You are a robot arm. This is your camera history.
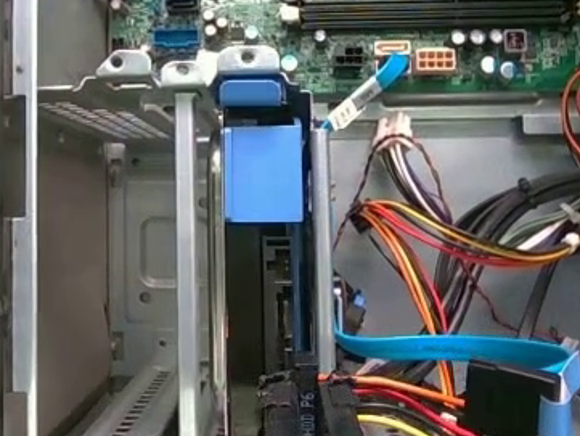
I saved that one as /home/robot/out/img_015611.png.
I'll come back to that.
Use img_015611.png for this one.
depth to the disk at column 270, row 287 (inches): 7.1
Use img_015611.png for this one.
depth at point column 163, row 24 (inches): 12.4
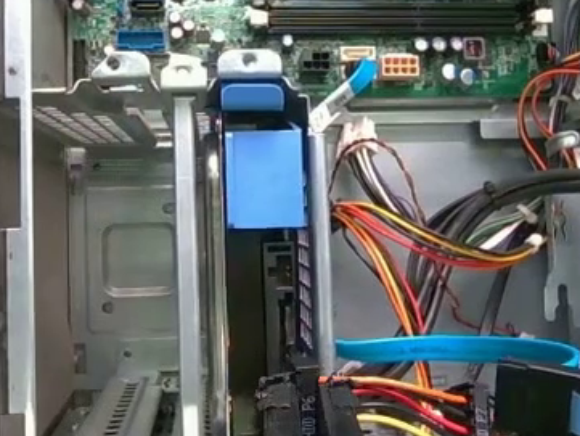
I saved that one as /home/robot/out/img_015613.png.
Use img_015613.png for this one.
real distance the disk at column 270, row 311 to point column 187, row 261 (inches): 1.1
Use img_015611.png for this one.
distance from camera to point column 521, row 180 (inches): 10.9
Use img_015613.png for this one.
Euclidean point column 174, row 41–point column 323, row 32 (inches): 2.9
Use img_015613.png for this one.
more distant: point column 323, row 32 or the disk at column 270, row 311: point column 323, row 32
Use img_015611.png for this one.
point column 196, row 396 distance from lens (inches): 7.2
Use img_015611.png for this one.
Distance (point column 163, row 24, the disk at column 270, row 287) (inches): 7.4
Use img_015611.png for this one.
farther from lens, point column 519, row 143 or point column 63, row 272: point column 519, row 143
